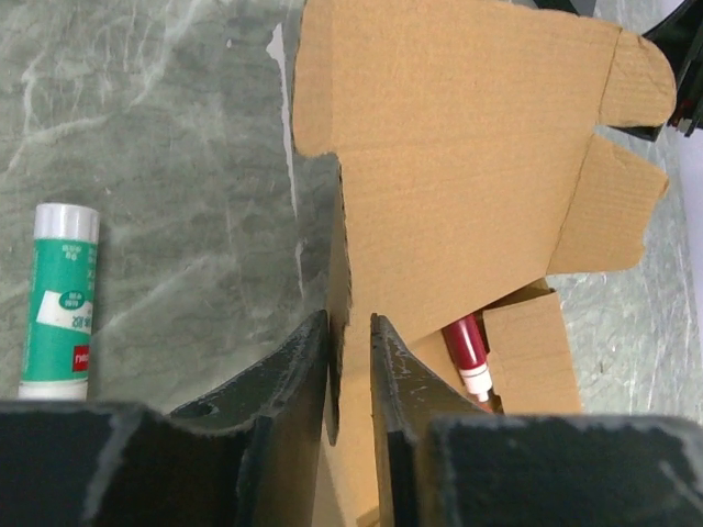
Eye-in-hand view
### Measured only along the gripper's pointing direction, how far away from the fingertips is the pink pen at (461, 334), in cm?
6.8 cm

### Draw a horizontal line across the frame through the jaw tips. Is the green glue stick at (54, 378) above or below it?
below

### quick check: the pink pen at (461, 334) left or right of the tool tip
right

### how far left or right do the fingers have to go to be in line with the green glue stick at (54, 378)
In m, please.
left by 0.097 m

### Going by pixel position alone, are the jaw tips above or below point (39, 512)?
above

